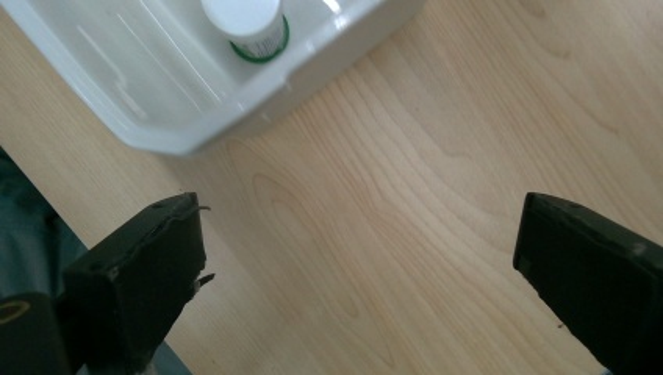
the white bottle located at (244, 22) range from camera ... 16 cm.
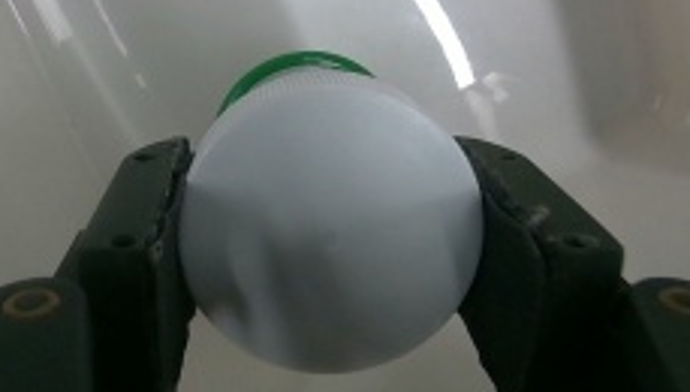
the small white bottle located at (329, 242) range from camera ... 9 cm.
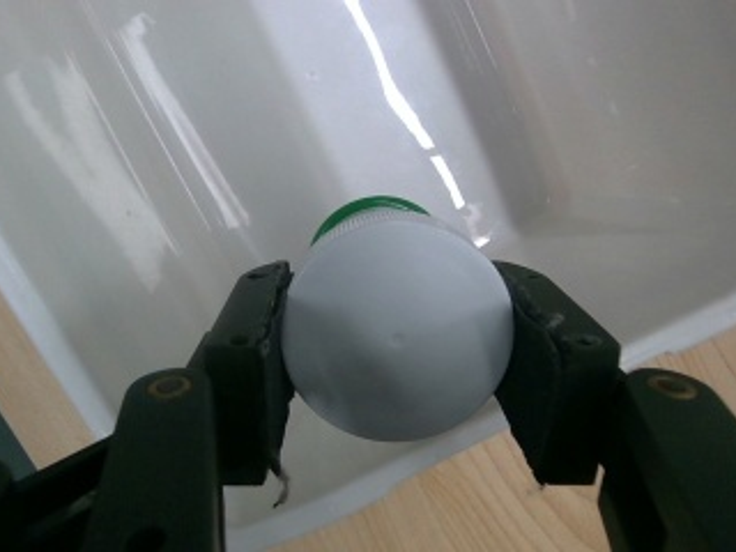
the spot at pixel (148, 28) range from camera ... 21 cm.
